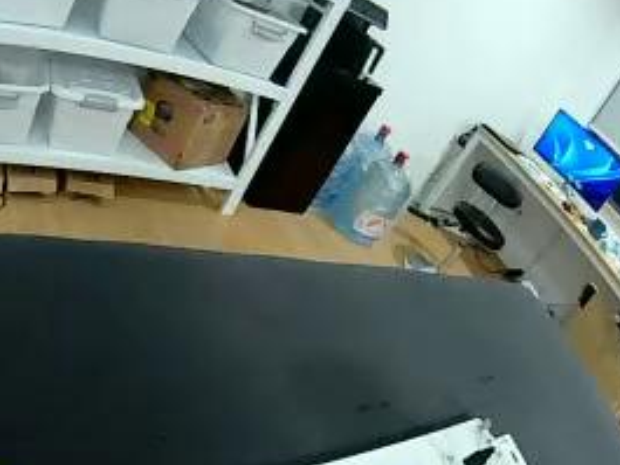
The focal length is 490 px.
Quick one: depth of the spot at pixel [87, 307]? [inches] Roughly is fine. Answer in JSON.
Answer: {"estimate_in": 13}
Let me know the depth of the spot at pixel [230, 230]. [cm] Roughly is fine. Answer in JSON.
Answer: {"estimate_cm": 182}
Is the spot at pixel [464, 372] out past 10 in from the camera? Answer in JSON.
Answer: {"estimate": true}
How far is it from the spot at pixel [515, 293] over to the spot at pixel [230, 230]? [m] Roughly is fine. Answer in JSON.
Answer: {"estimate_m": 1.17}
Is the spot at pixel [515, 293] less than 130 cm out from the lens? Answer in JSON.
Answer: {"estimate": true}
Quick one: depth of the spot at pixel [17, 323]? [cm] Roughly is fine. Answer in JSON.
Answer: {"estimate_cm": 27}
